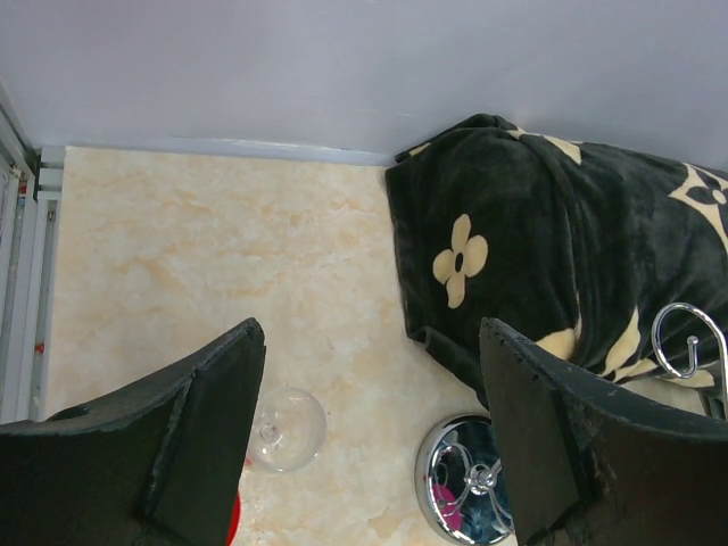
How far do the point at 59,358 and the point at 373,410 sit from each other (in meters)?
0.333

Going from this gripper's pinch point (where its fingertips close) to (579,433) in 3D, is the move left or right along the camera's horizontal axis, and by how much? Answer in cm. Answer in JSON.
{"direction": "right", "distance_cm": 3.6}

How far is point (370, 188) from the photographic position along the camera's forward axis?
0.631m

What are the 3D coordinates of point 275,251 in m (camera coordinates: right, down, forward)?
(-0.116, -0.027, 0.551)

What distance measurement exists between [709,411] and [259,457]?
0.700 metres

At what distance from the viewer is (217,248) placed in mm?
527

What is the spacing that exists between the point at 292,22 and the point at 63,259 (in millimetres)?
342

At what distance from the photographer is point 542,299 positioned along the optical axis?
0.475 m

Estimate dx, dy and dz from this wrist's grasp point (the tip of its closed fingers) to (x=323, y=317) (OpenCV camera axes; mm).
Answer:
(-57, 35, 393)

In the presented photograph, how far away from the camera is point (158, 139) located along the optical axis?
541 mm

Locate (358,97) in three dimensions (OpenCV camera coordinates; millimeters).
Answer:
(-13, -215, 539)

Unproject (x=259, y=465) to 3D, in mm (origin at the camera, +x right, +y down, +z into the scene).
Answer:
(-115, 201, 464)

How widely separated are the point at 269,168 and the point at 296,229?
3.62 inches

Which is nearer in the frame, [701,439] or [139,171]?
[701,439]

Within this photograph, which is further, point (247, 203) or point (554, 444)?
point (247, 203)

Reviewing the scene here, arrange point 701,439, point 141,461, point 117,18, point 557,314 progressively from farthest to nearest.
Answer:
1. point 557,314
2. point 117,18
3. point 141,461
4. point 701,439

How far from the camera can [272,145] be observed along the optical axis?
591mm

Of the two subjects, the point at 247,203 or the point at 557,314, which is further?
the point at 247,203

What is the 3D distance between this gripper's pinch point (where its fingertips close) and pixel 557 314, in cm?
38.0

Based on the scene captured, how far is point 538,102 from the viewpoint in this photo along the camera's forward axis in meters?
0.604

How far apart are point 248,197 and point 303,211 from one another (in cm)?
7.1

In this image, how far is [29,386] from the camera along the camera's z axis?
17.07 inches

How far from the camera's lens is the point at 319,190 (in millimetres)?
602

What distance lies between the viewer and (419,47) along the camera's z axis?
1.578 ft

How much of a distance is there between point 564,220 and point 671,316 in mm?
175

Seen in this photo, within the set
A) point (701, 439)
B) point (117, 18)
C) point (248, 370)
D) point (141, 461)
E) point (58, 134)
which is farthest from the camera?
point (58, 134)

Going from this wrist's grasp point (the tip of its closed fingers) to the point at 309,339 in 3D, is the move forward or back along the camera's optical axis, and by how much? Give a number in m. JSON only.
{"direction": "forward", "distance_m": 0.379}
